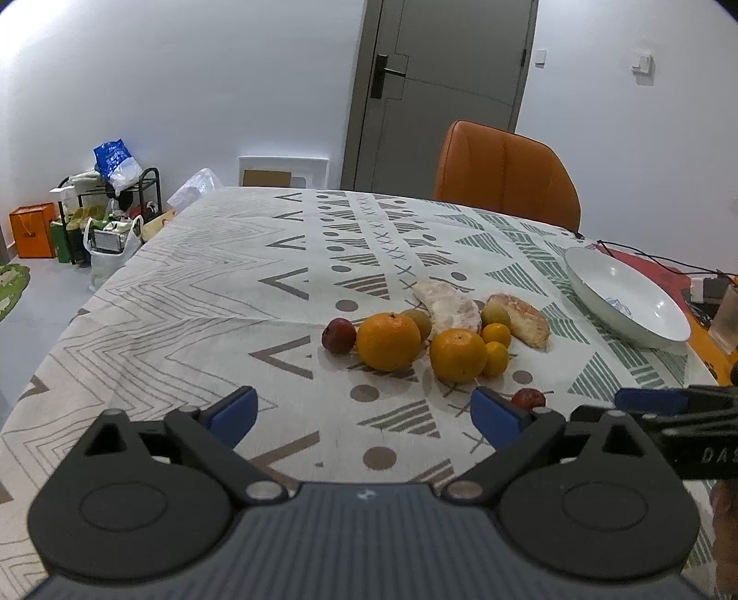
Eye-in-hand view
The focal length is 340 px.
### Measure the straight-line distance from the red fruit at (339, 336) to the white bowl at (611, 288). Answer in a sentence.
Measured in 3D, the distance from the red fruit at (339, 336) to the white bowl at (611, 288) is 39.9 cm.

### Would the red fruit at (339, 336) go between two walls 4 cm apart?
yes

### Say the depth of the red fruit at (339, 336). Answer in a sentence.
Seen from the camera, the red fruit at (339, 336) lies at a depth of 22.8 cm.

